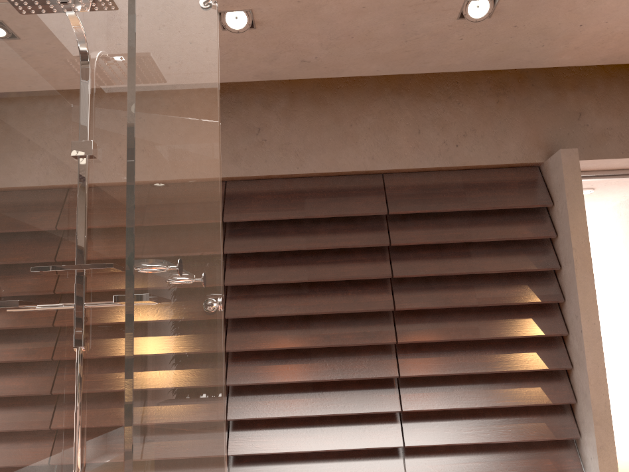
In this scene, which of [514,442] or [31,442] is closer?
[31,442]

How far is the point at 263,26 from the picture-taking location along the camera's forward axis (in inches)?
113

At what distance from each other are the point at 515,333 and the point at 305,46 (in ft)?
6.48

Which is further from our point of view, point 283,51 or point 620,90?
point 620,90

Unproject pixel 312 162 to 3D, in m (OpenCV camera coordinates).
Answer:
(-0.01, -0.45, 3.62)

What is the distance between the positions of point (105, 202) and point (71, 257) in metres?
0.21

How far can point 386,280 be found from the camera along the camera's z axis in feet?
11.5

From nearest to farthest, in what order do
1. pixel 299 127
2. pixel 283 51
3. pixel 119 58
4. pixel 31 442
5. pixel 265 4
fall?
pixel 31 442 → pixel 119 58 → pixel 265 4 → pixel 283 51 → pixel 299 127

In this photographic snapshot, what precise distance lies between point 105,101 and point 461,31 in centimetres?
185

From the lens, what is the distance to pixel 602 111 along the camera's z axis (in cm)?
365

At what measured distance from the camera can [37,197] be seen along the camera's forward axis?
6.42 ft

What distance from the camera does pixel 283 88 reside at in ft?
12.2

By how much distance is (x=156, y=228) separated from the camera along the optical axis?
3.80ft

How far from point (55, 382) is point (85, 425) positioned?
0.17 m

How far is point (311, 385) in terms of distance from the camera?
134 inches

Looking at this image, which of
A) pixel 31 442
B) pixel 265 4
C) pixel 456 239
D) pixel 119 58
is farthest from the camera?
pixel 456 239

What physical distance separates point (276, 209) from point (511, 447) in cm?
192

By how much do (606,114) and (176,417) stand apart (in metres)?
3.39

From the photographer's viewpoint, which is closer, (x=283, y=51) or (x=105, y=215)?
(x=105, y=215)

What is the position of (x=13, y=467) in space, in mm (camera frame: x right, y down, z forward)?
(-919, 705, 1805)

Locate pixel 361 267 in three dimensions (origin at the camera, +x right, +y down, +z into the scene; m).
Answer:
(0.28, 0.18, 3.46)

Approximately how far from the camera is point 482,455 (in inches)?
129

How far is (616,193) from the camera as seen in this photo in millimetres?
3842
